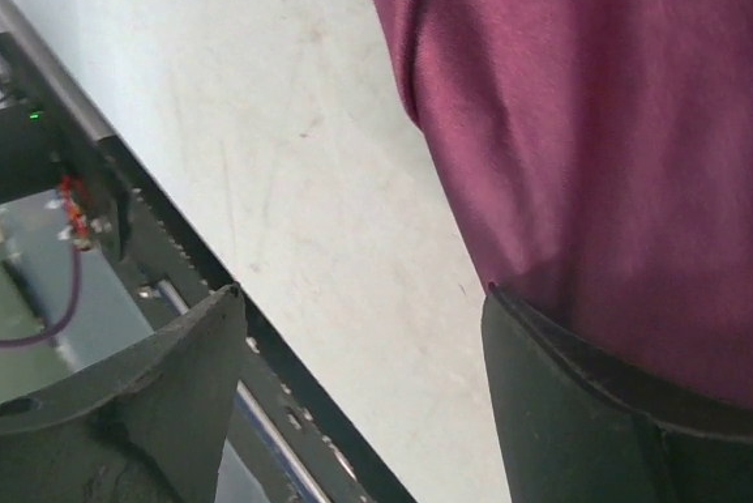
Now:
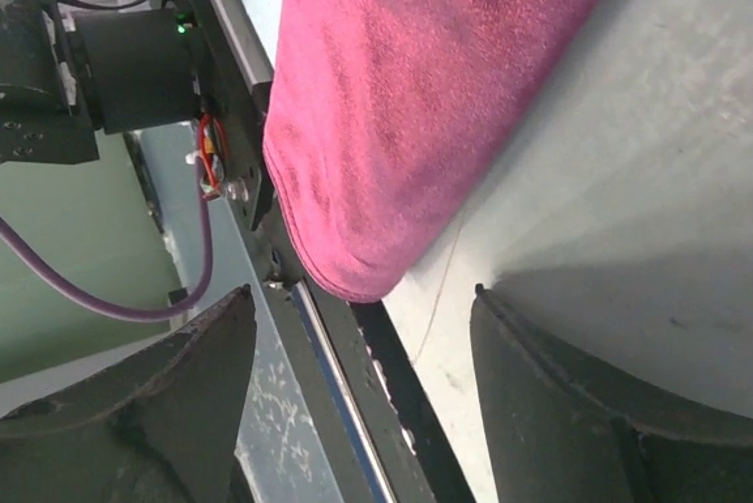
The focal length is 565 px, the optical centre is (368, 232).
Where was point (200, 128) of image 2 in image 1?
[64, 192]
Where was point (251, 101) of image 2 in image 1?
[98, 153]
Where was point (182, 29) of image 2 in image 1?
[35, 115]
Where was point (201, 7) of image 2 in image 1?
[47, 97]
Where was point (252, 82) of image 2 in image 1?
[96, 139]
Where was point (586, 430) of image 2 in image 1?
on the gripper
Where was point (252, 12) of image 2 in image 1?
[85, 85]
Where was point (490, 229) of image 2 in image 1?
[233, 145]
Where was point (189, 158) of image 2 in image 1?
[64, 237]
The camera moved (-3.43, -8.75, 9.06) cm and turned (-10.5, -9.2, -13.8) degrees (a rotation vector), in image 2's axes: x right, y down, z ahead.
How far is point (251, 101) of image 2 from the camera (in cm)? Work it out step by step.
Same point in image 1: (98, 153)
Lens distortion: small
Corrected for the turn = (98, 153) rotated by (10.5, 9.2, 13.8) degrees = (229, 0)
Shift in y = 0 - 101 = -101 px
Pixels from centre = 0 - 232 = -232 px
Depth = (focal length * move down - pixels from centre * move ahead) / shift = (565 * (-8.75) - (-232) * 9.06) / (-101) = (-4943.75 - (-2101.92)) / (-101) = -2841.83 / (-101) = 28.1 cm
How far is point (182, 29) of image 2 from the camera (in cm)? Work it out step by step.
Same point in image 1: (35, 115)
Lens distortion: small
Corrected for the turn = (35, 115) rotated by (10.5, 9.2, 13.8) degrees = (178, -51)
Shift in y = -51 - 29 = -80 px
Pixels from centre = -51 - 232 = -283 px
Depth = (focal length * move down - pixels from centre * move ahead) / shift = (565 * (-8.75) - (-283) * 9.06) / (-80) = (-4943.75 - (-2563.98)) / (-80) = -2379.77 / (-80) = 29.7 cm
